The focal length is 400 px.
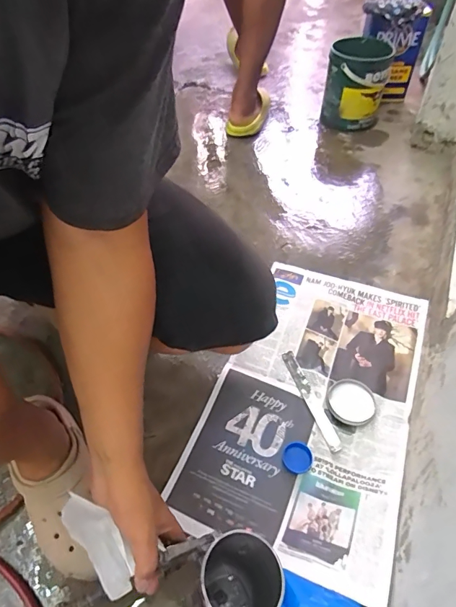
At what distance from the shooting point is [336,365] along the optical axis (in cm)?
72.4

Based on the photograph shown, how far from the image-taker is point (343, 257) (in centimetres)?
91.2

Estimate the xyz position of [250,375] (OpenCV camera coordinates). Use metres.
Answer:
(0.039, 0.128, 0.708)

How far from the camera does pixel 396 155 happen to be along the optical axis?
1.187 m

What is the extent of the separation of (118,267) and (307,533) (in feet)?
1.454

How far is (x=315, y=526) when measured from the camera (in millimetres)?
557

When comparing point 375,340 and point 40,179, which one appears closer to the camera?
point 40,179

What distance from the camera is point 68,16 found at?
8.06 inches

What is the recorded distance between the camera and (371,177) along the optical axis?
111.2 cm

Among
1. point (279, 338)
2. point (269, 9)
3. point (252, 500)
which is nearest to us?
point (252, 500)

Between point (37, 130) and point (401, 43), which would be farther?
point (401, 43)

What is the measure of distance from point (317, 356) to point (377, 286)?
22.4 centimetres

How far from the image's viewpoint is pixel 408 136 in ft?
3.973

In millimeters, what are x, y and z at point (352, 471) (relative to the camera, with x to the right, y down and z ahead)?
(188, 254, 607)

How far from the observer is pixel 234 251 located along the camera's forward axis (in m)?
0.483

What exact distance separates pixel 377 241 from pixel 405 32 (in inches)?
29.25

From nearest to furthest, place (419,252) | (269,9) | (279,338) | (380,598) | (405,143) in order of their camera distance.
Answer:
(380,598) → (279,338) → (419,252) → (269,9) → (405,143)

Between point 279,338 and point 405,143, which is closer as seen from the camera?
point 279,338

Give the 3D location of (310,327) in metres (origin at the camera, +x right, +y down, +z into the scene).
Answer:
(0.156, 0.046, 0.761)

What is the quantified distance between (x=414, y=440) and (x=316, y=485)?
15.7 centimetres

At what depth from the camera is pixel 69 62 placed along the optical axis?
0.225 metres

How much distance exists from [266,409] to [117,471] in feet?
1.006

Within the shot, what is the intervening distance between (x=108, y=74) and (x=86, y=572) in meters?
0.553
